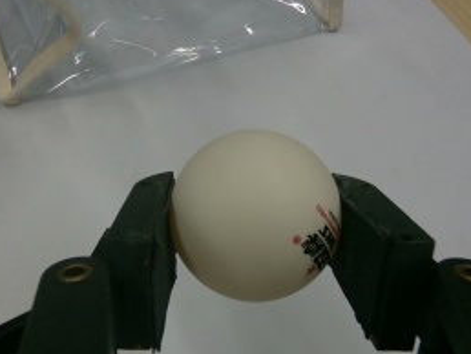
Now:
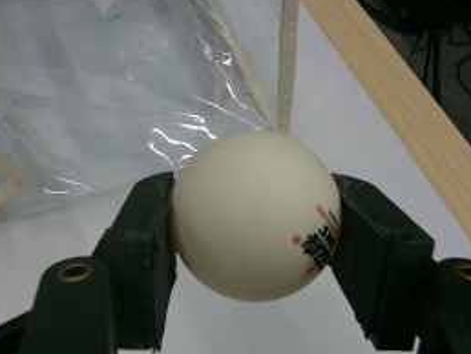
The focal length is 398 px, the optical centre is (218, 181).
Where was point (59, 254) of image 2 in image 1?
[113, 127]
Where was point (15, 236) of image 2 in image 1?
[67, 110]
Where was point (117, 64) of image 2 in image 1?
out of view
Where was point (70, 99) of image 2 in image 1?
out of view
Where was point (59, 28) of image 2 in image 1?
out of view
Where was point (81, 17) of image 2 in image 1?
out of view
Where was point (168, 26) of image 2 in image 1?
out of view
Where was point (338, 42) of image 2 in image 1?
out of view
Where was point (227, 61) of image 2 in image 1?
out of view
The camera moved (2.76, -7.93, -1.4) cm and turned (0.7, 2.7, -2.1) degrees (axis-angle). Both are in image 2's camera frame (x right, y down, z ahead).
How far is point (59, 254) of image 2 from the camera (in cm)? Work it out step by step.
Same point in image 1: (113, 127)
Lens distortion: small
Without the rotation = (113, 127) rotated by (-0.7, -2.7, 2.1) degrees = (95, 127)
Parallax in y = 127 - 254 = -127 px
Pixels from centre = 127 - 181 = -54 px
Depth = (focal length * move down - pixels from centre * move ahead) / parallax = (398 * (-7.93) - (-54) * (-1.4)) / (-127) = (-3156.14 - 75.6) / (-127) = -3231.74 / (-127) = 25.4 cm
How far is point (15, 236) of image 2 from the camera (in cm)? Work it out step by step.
Same point in image 1: (67, 110)
Lens distortion: small
Without the rotation = (67, 110) rotated by (-0.7, -2.7, 2.1) degrees = (48, 108)
Parallax in y = 108 - 236 = -128 px
Pixels from centre = 108 - 181 = -73 px
Depth = (focal length * move down - pixels from centre * move ahead) / parallax = (398 * (-7.93) - (-73) * (-1.4)) / (-128) = (-3156.14 - 102.2) / (-128) = -3258.34 / (-128) = 25.5 cm
